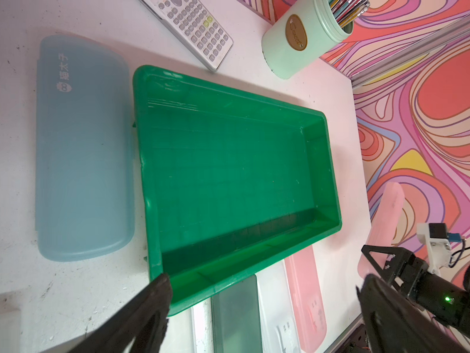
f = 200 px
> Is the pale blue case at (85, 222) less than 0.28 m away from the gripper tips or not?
yes
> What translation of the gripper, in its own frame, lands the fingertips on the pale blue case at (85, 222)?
0.178 m to the left, then 0.040 m down, then 0.091 m forward
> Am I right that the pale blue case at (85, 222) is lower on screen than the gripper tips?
no
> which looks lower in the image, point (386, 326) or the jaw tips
point (386, 326)
